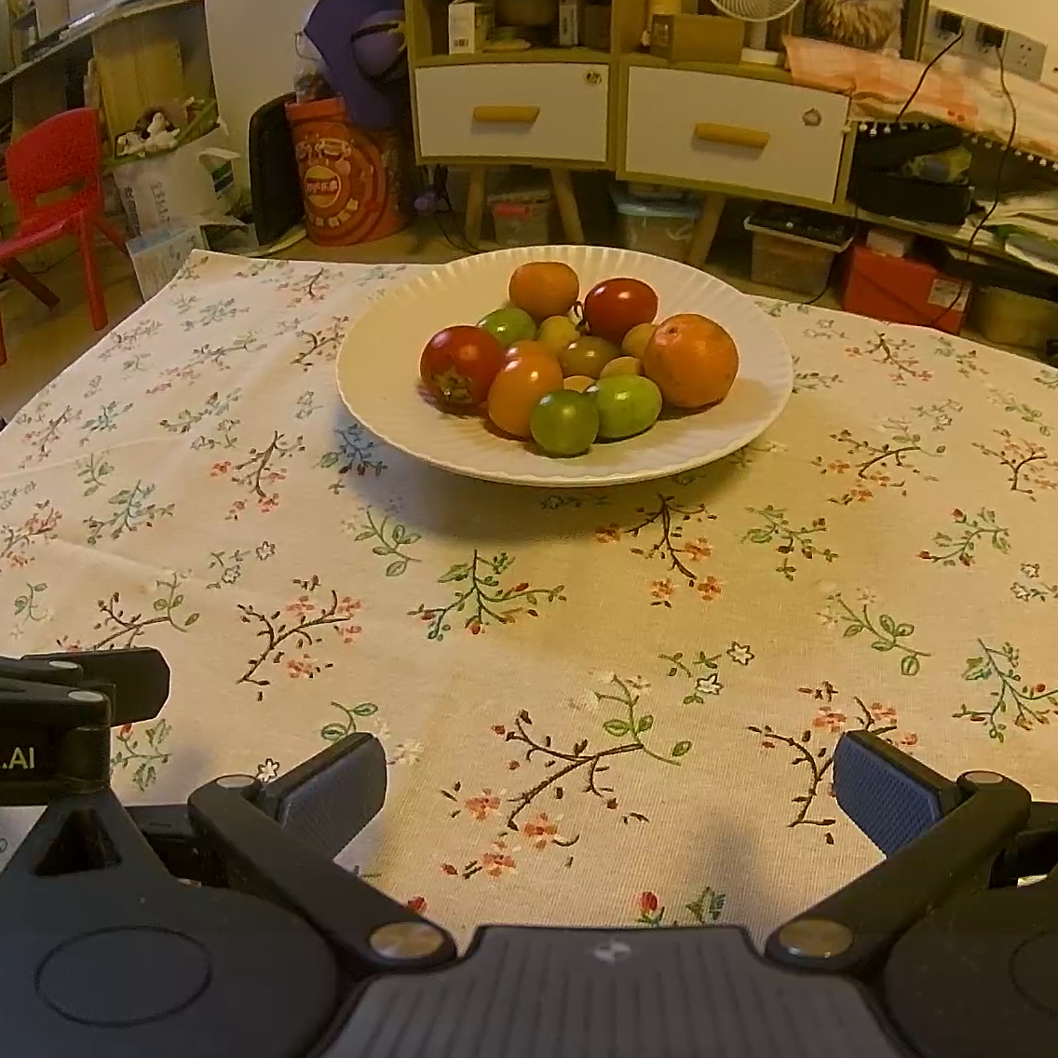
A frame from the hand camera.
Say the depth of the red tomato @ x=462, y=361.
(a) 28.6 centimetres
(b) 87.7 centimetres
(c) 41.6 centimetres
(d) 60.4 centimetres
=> a
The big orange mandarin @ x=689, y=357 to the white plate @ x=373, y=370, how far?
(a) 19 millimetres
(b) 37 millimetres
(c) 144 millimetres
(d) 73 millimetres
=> c
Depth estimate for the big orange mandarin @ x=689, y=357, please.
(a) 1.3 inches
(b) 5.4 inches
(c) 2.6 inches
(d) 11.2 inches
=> d
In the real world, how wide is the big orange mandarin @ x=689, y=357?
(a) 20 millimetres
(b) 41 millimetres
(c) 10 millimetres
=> b
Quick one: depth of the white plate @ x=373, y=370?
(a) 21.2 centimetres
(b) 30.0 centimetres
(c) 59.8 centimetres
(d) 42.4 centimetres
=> b
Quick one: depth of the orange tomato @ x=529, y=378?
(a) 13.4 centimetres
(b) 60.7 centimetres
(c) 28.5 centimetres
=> c
